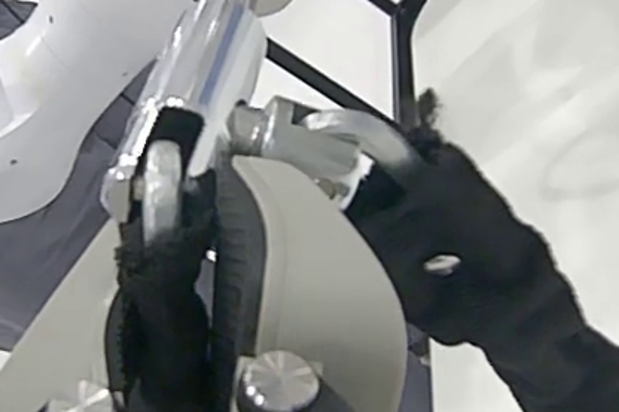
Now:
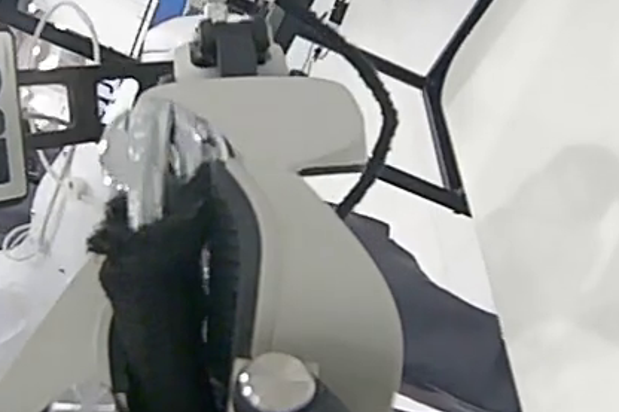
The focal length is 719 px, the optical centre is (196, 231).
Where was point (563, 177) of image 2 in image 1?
[518, 137]
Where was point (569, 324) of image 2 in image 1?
hidden
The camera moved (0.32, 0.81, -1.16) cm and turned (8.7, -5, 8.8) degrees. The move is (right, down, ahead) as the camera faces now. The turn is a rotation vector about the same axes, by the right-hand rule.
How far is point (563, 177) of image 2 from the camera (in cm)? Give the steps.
Match in image 1: (518, 137)
Lens distortion: too large to triangulate
Estimated depth: about 46.7 cm
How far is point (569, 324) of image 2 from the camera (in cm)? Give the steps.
Match in image 1: hidden, so can't triangulate
Estimated depth: about 41.3 cm
